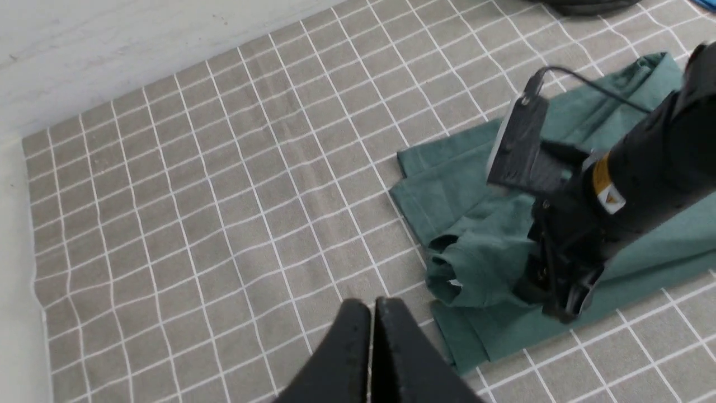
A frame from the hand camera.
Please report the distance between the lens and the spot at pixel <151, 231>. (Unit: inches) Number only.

23.9

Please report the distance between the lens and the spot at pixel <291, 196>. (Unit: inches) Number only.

23.4

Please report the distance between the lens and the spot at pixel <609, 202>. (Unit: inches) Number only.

12.5

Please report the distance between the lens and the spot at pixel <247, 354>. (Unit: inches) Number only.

20.6

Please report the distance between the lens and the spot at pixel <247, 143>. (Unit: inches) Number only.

25.1

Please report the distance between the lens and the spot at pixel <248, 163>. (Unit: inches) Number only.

24.6

